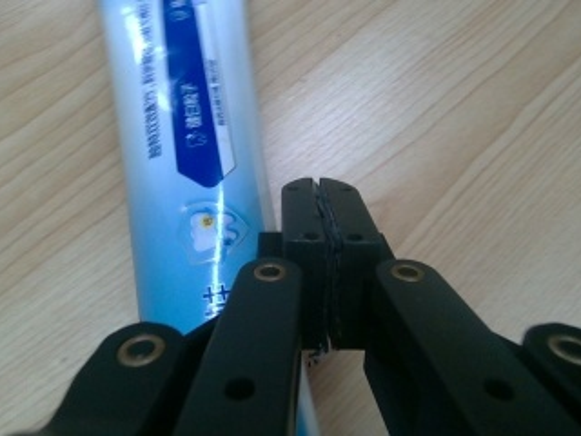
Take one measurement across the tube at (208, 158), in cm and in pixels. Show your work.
Physical span: about 3.8 cm
Edge pixels: (126, 169), (258, 152)
Span in pixels = sqrt((258 - 126)^2 + (169 - 152)^2) = 133 px
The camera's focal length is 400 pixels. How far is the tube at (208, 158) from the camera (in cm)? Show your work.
Distance = focal length * physical span / span in pixels = 400 * 3.8 / 133 = 11.4 cm
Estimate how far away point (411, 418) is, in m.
0.062
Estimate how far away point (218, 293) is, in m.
0.099
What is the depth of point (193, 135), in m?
0.109
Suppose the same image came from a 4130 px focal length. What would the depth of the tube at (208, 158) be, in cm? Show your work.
Distance = focal length * physical span / span in pixels = 4130 * 3.8 / 133 = 118.0 cm
